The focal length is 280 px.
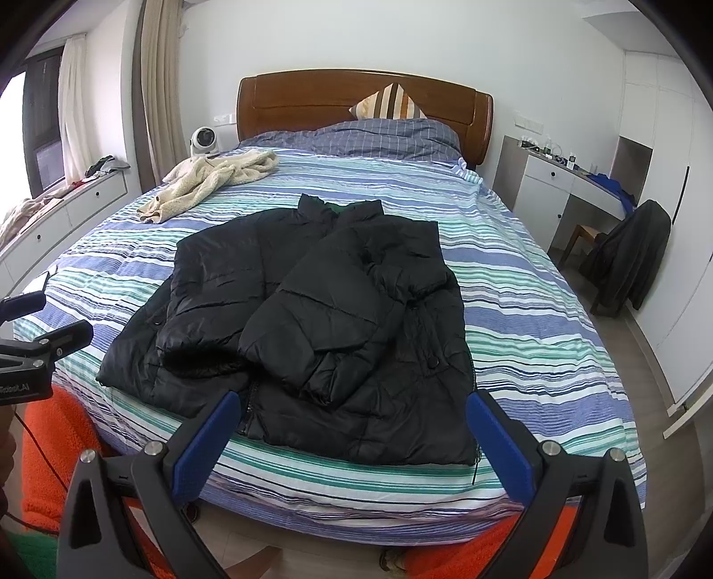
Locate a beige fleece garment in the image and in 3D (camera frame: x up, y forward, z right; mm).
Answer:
[210,181], at (457, 816, -504)

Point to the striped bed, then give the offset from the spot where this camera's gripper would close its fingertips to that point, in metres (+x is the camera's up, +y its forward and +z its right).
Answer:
(535, 312), offset (0.028, 0.333, 0.371)

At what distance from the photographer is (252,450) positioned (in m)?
0.253

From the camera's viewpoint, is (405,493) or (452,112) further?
(452,112)

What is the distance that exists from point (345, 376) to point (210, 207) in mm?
767

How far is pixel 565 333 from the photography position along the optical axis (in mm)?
424

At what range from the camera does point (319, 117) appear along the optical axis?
1604mm

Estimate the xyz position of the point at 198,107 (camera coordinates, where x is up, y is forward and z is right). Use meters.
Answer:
(1.840, 1.707, -1.388)

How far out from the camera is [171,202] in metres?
0.692

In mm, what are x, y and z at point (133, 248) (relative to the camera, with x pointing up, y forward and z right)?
(166, 571, -601)

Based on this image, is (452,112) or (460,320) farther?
(452,112)

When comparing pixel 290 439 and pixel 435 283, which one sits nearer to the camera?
pixel 290 439

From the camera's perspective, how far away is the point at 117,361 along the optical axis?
0.268m

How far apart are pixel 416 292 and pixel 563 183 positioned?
1738 millimetres

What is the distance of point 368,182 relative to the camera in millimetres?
1003

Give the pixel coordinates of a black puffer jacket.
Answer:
(312, 312)

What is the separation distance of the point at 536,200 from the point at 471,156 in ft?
1.805

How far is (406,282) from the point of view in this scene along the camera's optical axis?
44.3 centimetres

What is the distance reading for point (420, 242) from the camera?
21.83 inches
